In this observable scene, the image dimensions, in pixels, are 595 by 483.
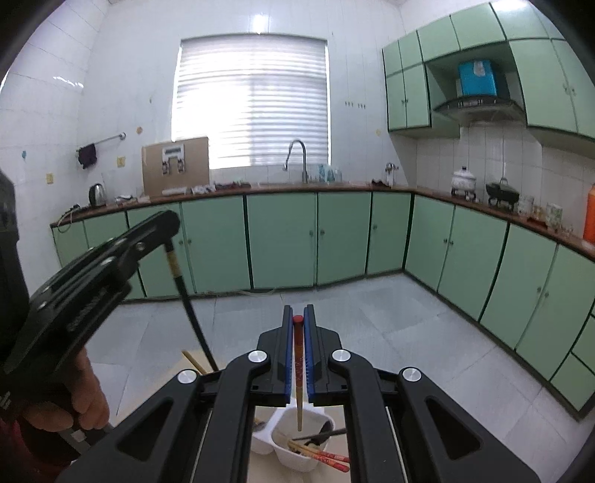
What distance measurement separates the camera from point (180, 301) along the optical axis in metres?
1.561

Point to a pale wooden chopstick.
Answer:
(193, 362)

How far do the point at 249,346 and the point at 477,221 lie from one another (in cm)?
160.3

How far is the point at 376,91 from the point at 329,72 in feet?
1.796

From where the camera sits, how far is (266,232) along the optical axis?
1541 millimetres

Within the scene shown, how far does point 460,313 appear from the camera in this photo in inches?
53.09

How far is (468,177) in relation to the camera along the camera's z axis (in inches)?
52.56

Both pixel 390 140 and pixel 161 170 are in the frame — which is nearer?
pixel 161 170

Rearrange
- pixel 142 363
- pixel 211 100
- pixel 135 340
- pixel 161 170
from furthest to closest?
pixel 211 100
pixel 161 170
pixel 135 340
pixel 142 363

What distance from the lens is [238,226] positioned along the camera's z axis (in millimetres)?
1489

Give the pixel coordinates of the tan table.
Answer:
(260,468)

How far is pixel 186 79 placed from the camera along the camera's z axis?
56.23 inches

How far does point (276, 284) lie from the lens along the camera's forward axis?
66.86 inches

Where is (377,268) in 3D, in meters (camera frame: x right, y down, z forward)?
(0.699, 0.138, 1.915)

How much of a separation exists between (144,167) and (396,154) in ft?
7.909

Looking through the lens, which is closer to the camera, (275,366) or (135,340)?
(275,366)

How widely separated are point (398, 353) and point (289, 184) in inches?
55.51

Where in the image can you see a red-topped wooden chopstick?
[298, 379]

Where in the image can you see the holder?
[286, 457]

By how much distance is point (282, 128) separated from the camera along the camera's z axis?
5.995ft

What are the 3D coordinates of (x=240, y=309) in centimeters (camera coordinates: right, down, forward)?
(-39.5, 38.9, 151.8)
